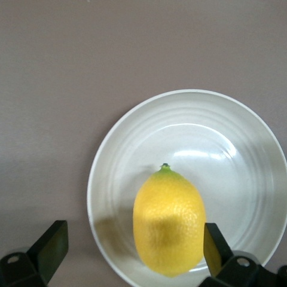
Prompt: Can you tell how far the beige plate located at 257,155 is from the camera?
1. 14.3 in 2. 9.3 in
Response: 2

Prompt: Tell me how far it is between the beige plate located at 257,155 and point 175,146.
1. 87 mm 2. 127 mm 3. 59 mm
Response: 1

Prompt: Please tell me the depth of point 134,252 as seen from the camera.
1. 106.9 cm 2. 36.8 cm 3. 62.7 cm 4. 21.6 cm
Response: 4

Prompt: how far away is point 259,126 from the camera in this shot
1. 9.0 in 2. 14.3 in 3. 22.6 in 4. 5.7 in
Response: 1

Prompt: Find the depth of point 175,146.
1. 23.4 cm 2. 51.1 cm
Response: 1

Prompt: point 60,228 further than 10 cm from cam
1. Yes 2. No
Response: 1

